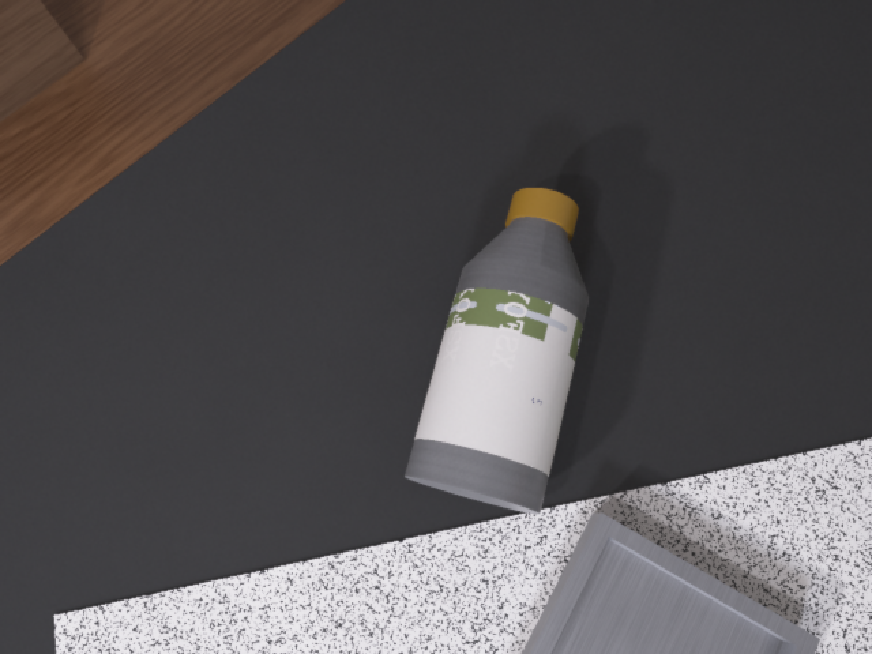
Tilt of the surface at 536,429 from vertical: 53 deg
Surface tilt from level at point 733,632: 0 deg
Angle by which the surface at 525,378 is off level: 16 deg
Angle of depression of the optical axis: 75 deg
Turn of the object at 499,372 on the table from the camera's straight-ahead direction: 16 deg
